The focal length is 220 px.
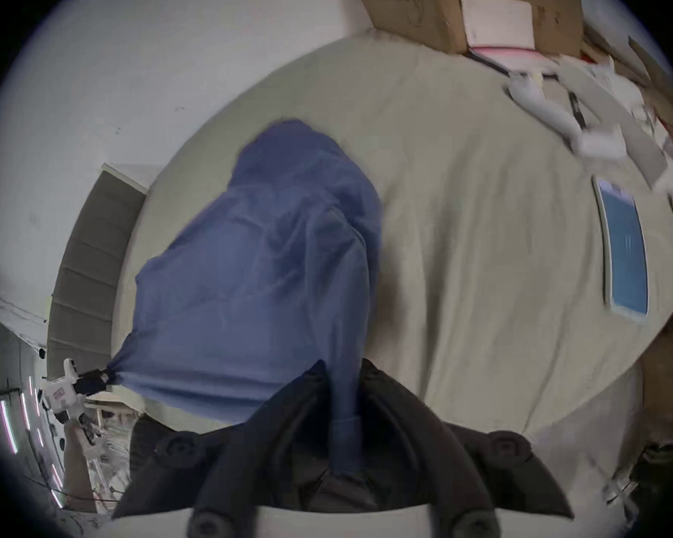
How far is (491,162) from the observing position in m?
0.179

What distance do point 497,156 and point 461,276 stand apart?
152 mm

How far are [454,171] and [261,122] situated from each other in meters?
0.451

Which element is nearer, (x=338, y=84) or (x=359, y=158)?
(x=359, y=158)

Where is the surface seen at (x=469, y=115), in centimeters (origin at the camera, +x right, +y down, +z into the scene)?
(17.6, -20.6, 20.7)

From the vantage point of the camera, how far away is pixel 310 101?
1.202ft

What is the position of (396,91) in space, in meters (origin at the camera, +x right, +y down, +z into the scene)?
(0.098, -0.297, 0.276)

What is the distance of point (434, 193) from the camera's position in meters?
0.195

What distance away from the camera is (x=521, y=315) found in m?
0.131

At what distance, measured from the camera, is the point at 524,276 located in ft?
0.452

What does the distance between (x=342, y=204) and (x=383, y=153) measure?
0.322ft

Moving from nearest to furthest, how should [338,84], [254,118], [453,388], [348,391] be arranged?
[348,391] → [453,388] → [338,84] → [254,118]

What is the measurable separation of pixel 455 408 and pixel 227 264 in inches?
11.09

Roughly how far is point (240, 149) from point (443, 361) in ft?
1.680

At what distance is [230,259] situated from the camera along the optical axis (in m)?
0.249

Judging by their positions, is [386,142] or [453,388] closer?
[453,388]

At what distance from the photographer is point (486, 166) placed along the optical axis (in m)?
0.180

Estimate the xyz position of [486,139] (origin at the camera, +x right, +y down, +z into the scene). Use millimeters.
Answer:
(177, -155, 188)

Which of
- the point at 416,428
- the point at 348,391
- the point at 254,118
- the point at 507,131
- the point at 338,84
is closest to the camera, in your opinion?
the point at 416,428

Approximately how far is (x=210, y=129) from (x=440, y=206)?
2.968ft

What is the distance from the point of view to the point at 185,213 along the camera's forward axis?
0.430 metres

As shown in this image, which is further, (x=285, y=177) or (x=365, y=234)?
(x=285, y=177)

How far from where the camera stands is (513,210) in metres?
0.156
